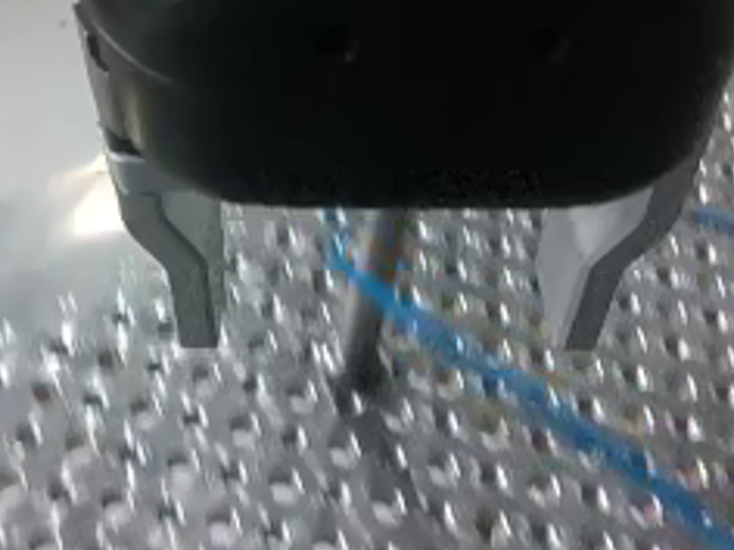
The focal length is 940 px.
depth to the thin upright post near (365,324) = 26.1 cm
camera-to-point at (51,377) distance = 26.5 cm
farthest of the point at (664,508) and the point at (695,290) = the point at (695,290)
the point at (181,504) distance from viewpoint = 24.8 cm
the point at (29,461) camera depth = 24.9 cm
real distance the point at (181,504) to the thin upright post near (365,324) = 6.9 cm
